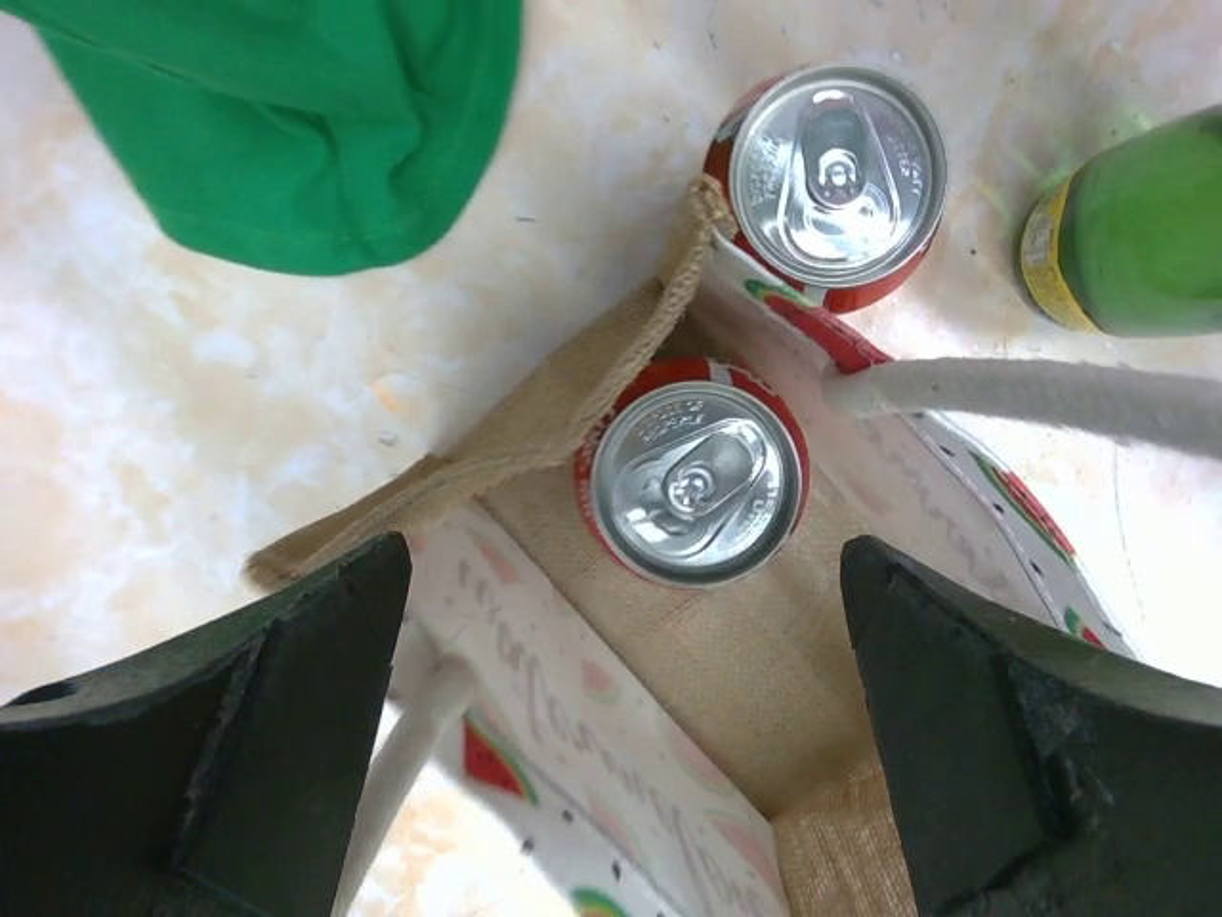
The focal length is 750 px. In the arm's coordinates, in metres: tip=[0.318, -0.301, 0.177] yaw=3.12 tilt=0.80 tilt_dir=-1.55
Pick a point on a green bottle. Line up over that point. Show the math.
Green bottle: at (1121, 243)
Going straight down, the gripper lands at: (635, 521)
Error right in the image: about 0.147 m
Error up in the image: about 0.079 m
Image right, in the arm's axes = (cos(yaw), sin(yaw)) = (cos(3.12), sin(3.12)) = (-1.000, 0.022)
Image up, in the arm's axes = (-sin(yaw), cos(yaw)) = (-0.022, -1.000)
Move = error right * image right + error up * image up = 0.147 * (-1.000, 0.022) + 0.079 * (-0.022, -1.000) = (-0.149, -0.076) m
New position = tip + move = (0.318, -0.301) + (-0.149, -0.076) = (0.169, -0.377) m
Length of the move = sqrt((-0.149)^2 + (-0.076)^2) = 0.167 m
Lined up already (within 0.02 m)? 0.167 >= 0.02, so no
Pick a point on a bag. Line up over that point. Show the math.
Bag: at (745, 660)
Going straight down, the gripper lands at: (635, 521)
Error right in the image: about 0.041 m
Error up in the image: about -0.077 m
Image right, in the arm's axes = (cos(yaw), sin(yaw)) = (cos(3.12), sin(3.12)) = (-1.000, 0.022)
Image up, in the arm's axes = (-sin(yaw), cos(yaw)) = (-0.022, -1.000)
Move = error right * image right + error up * image up = 0.041 * (-1.000, 0.022) + (-0.077) * (-0.022, -1.000) = (-0.039, 0.078) m
New position = tip + move = (0.318, -0.301) + (-0.039, 0.078) = (0.279, -0.223) m
Length of the move = sqrt((-0.039)^2 + 0.078^2) = 0.087 m
Lined up already (within 0.02 m)? 0.087 >= 0.02, so no
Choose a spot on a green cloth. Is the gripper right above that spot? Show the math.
Green cloth: at (291, 134)
Going straight down, the gripper lands at: (635, 521)
Error right in the image: about -0.129 m
Error up in the image: about 0.130 m
Image right, in the arm's axes = (cos(yaw), sin(yaw)) = (cos(3.12), sin(3.12)) = (-1.000, 0.022)
Image up, in the arm's axes = (-sin(yaw), cos(yaw)) = (-0.022, -1.000)
Move = error right * image right + error up * image up = -0.129 * (-1.000, 0.022) + 0.130 * (-0.022, -1.000) = (0.126, -0.133) m
New position = tip + move = (0.318, -0.301) + (0.126, -0.133) = (0.444, -0.434) m
Length of the move = sqrt(0.126^2 + (-0.133)^2) = 0.183 m
Lined up (within 0.02 m)? 0.183 >= 0.02, so no
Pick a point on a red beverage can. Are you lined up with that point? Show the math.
Red beverage can: at (694, 472)
Going straight down, the gripper lands at: (635, 521)
Error right in the image: about 0.015 m
Error up in the image: about 0.013 m
Image right, in the arm's axes = (cos(yaw), sin(yaw)) = (cos(3.12), sin(3.12)) = (-1.000, 0.022)
Image up, in the arm's axes = (-sin(yaw), cos(yaw)) = (-0.022, -1.000)
Move = error right * image right + error up * image up = 0.015 * (-1.000, 0.022) + 0.013 * (-0.022, -1.000) = (-0.015, -0.013) m
New position = tip + move = (0.318, -0.301) + (-0.015, -0.013) = (0.303, -0.314) m
Length of the move = sqrt((-0.015)^2 + (-0.013)^2) = 0.01985 m
Lined up (within 0.02 m)? 0.01985 < 0.02, so yes
